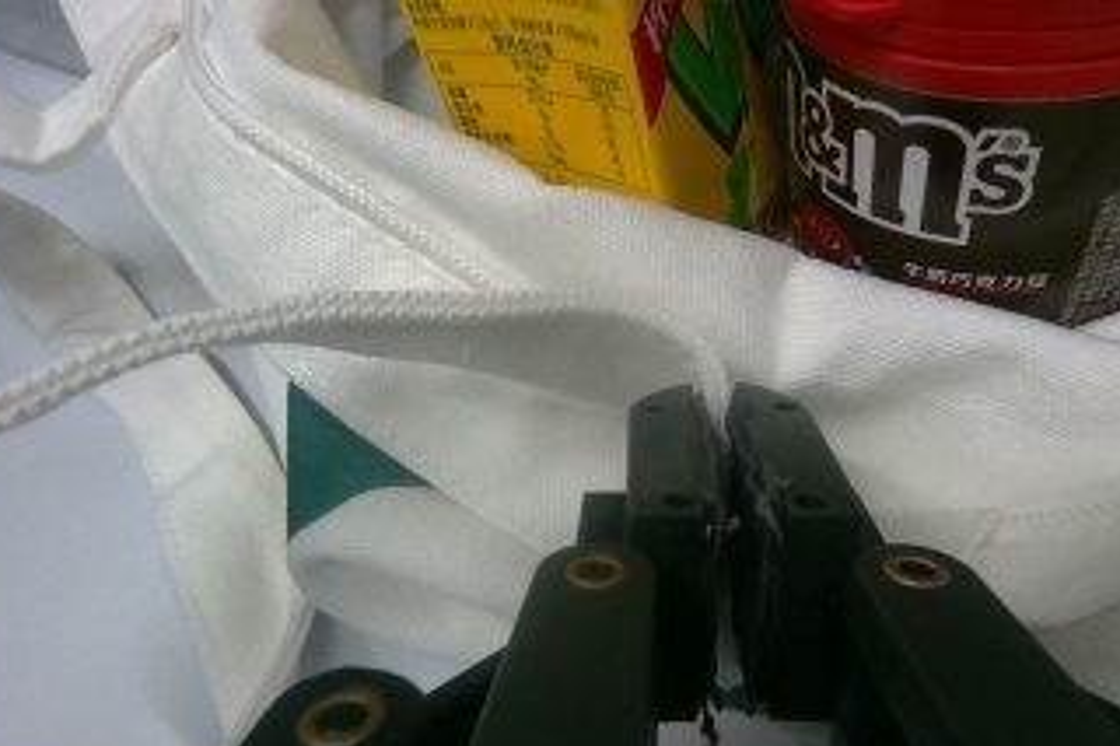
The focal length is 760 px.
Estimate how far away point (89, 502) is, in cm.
16.1
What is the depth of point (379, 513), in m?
0.10
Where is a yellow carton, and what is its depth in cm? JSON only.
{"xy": [603, 85], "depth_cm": 10.6}
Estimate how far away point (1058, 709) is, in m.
0.05
